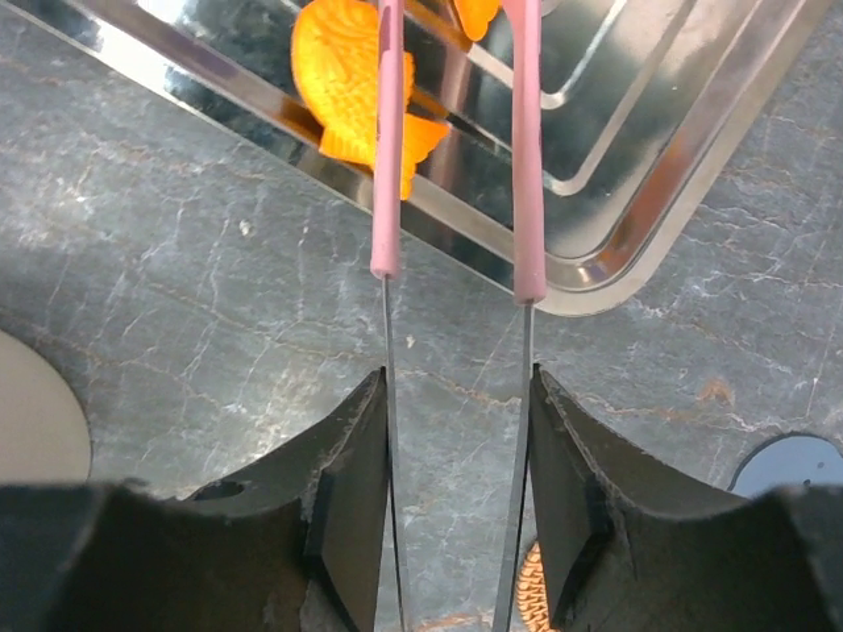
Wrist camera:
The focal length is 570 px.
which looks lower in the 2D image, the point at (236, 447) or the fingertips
the point at (236, 447)
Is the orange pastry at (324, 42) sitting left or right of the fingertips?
left
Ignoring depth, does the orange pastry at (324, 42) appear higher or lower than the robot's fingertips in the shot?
higher
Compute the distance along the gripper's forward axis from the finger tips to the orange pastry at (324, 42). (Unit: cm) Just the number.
8.7
